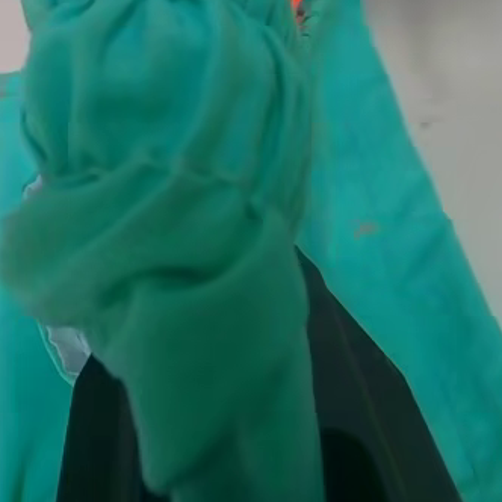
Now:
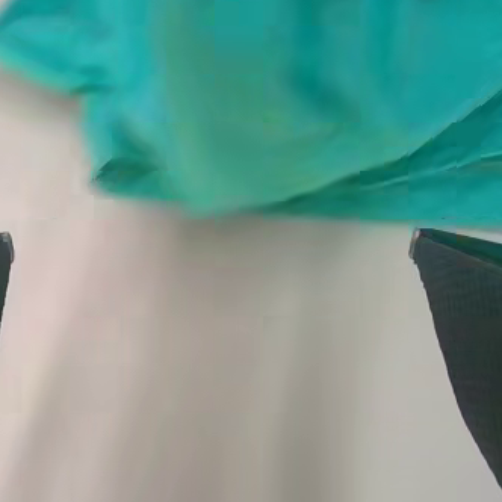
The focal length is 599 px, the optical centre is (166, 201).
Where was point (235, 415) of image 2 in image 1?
out of view
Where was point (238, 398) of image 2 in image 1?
out of view
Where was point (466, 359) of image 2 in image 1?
on the gripper
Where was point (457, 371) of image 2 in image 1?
on the gripper
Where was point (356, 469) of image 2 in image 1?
out of view
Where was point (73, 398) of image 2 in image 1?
out of view
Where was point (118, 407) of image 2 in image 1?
out of view
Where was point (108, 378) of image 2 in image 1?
out of view
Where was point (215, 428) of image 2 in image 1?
out of view
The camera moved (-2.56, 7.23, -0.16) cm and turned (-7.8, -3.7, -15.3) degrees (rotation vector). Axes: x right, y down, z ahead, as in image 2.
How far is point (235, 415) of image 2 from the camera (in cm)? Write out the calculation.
Same point in image 1: out of view, so can't triangulate
Estimated depth ≈ 18.2 cm
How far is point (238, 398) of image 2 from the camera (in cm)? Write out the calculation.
Same point in image 1: out of view, so can't triangulate
Estimated depth ≈ 18.5 cm
